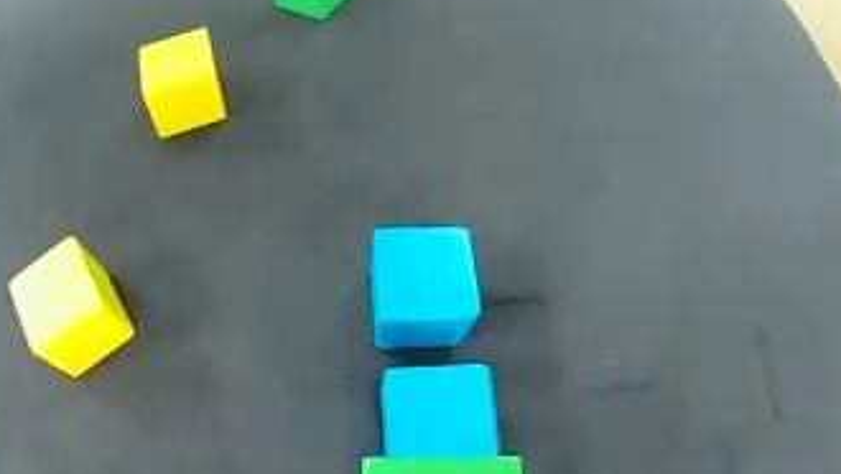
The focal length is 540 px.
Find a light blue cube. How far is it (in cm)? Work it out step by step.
Position in the image: (426, 281)
Edge pixels: (373, 287), (477, 287)
Span in the image = 477 - 373 = 104 px
Physical span ≈ 3.0 cm
Distance from the camera = focal length * physical span / span in the image = 540 * 3.0 / 104 = 15.6 cm
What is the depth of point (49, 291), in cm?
13.3
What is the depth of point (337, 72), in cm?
21.6
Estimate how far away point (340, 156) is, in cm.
20.0
